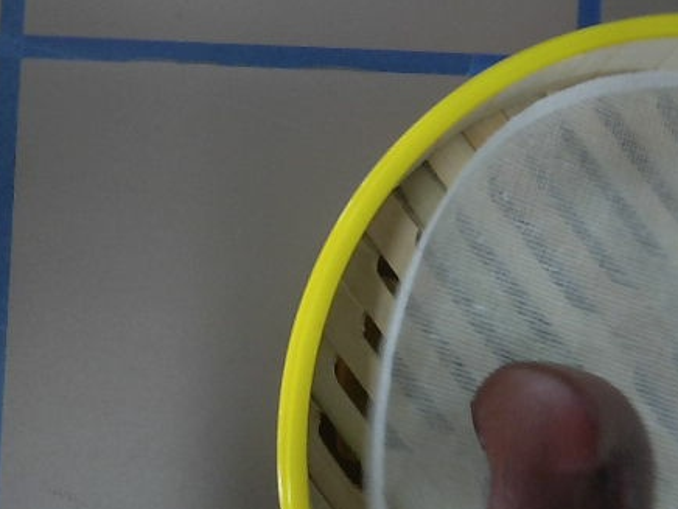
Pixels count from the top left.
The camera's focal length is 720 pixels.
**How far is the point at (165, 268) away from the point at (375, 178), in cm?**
About 14.8 centimeters

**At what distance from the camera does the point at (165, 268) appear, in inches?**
About 12.0 inches

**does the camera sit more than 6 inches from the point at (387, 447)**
Yep

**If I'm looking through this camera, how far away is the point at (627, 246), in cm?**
About 21.2 centimeters

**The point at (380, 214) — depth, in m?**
About 0.203 meters

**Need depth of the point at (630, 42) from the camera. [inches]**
About 7.4 inches

